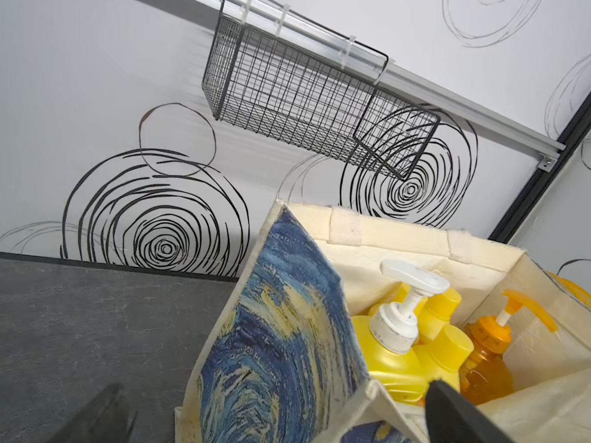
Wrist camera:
Operator: How far ahead, along the approach direction, is the yellow pump bottle located at (x=486, y=374) from the gripper fingers in millimetres? Just the number.
Robot: 180
Operator: Measure how far the white pump located at (x=393, y=326) is from the gripper's fingertips. (in millimetres) Just the number.
Robot: 201
Operator: Does the yellow pump bottle located at (x=486, y=374) sit on the left-hand side of the gripper in this picture? True or false?
Robot: False
